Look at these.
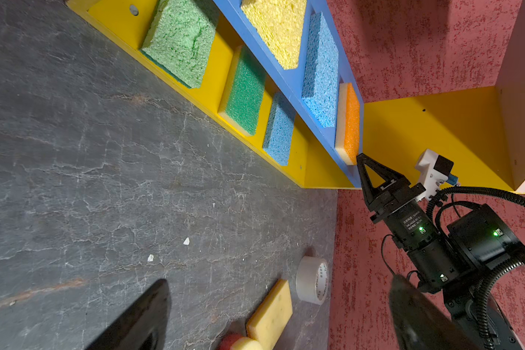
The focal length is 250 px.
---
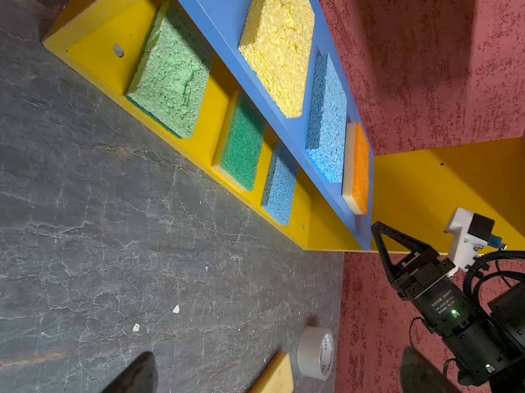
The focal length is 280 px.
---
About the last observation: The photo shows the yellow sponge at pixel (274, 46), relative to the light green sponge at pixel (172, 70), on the right.
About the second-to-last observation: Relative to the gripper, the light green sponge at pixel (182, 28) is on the left.
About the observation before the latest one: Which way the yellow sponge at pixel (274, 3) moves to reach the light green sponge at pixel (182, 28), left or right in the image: left.
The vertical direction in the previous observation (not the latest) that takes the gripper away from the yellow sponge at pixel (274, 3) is down.
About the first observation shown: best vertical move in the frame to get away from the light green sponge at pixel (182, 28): down
